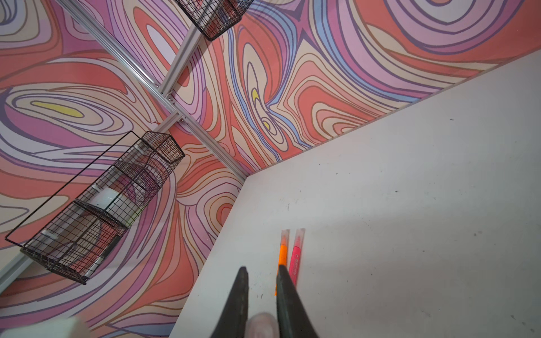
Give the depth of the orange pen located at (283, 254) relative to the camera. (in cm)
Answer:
approx. 40.7 cm
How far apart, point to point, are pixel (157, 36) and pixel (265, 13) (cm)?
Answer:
approx. 35.2 cm
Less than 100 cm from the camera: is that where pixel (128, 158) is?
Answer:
yes
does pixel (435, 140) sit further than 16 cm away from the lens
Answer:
yes
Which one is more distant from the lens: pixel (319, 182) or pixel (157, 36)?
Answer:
pixel (157, 36)
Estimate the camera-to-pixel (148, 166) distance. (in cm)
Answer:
approx. 61.9 cm
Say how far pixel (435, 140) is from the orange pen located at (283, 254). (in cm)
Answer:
approx. 34.9 cm
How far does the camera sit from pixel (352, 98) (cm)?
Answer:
approx. 50.1 cm
